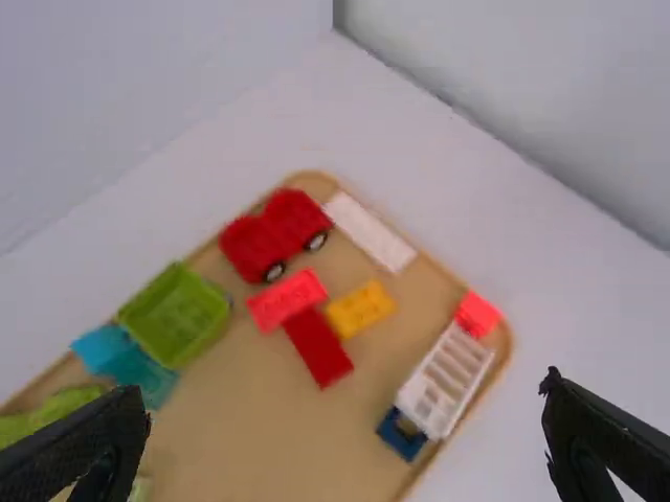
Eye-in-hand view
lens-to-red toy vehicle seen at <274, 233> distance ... 14.5 inches.
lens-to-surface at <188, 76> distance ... 16.1 inches.
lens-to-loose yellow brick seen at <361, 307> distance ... 13.6 inches.
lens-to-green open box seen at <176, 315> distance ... 13.4 inches.
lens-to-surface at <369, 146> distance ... 17.7 inches.
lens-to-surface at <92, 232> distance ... 15.5 inches.
